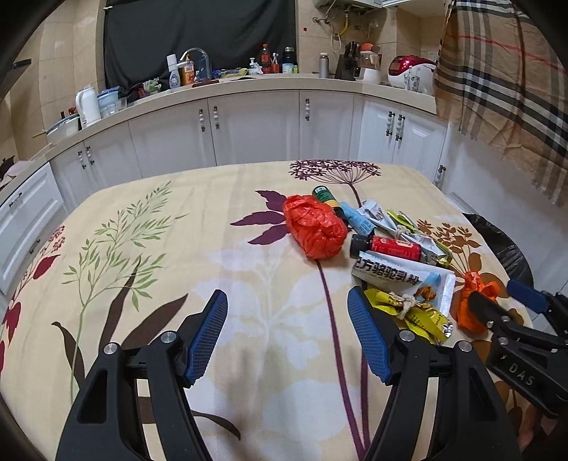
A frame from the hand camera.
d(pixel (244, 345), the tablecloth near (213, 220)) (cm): 16.5
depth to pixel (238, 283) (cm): 18.7
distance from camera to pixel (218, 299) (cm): 10.4
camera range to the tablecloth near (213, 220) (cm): 25.9
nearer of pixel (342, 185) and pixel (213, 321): pixel (213, 321)
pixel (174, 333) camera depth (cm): 7.3
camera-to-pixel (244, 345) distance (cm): 14.4
